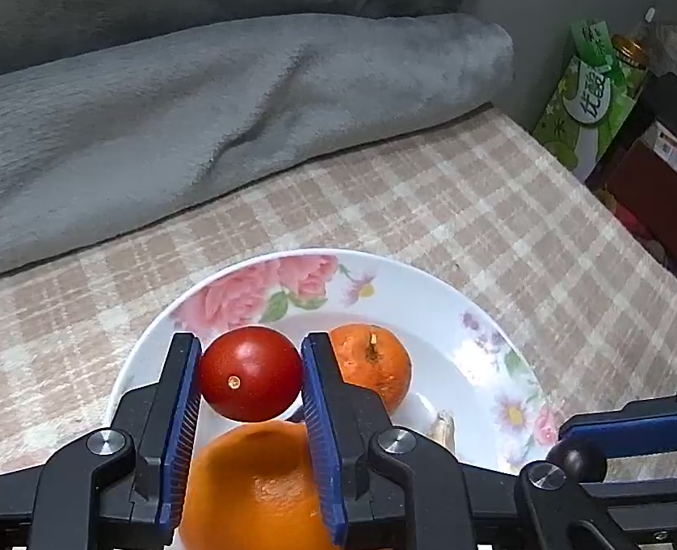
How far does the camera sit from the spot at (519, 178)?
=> 35.7 cm.
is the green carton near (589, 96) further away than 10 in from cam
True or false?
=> True.
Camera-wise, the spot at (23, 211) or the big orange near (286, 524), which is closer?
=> The big orange near (286, 524).
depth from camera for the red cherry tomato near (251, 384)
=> 10.9 cm.
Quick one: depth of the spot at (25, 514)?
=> 6.0 cm.
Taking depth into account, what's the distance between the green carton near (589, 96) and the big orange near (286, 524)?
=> 69.9 cm.
